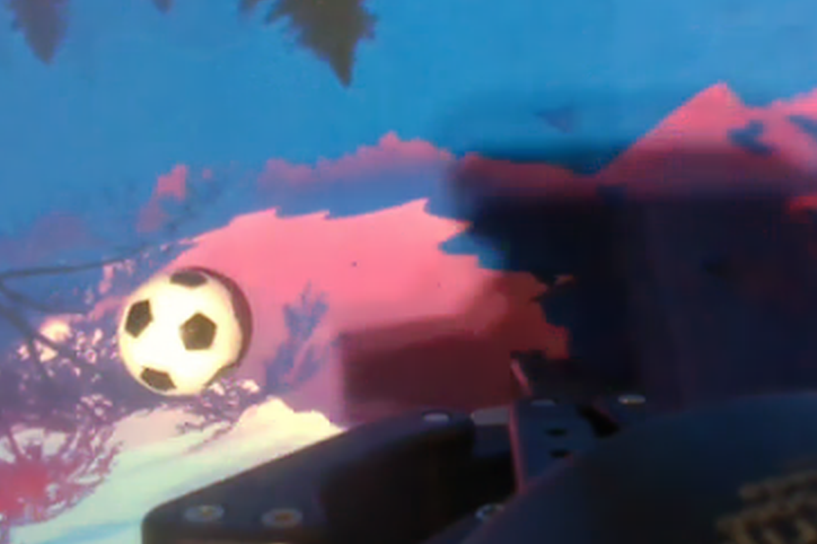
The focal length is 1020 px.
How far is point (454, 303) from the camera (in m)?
0.270
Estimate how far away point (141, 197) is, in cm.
26.8
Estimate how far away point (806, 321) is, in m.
0.258
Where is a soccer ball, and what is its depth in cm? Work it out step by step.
Location: (188, 312)
Edge pixels: (120, 342), (252, 320)
Apparent span = sqrt((252 - 120)^2 + (342 - 320)^2) = 134 px
True span: about 3.6 cm
Distance = focal length * true span / apparent span = 1020 * 3.6 / 134 = 27.4 cm
